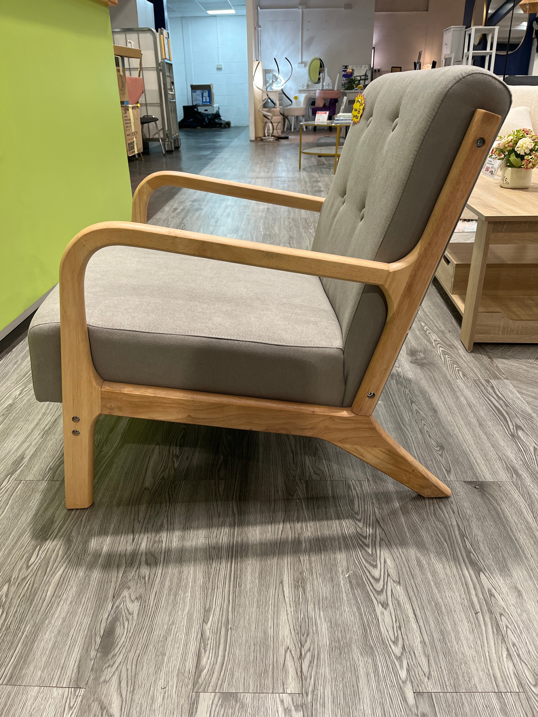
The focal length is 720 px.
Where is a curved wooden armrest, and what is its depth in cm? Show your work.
Position in the image: (174, 244)
Edges: (59, 310), (404, 262)
Size in pixels = √((404 − 59)² + (310 − 262)²) = 348 px
Physical size ≈ 55.5 cm
Distance from the camera = focal length × physical size / size in pixels = 720 × 55.5 / 348 = 114.8 cm
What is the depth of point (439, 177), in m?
1.135
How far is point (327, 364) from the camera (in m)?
1.249
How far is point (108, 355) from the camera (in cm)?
125.4
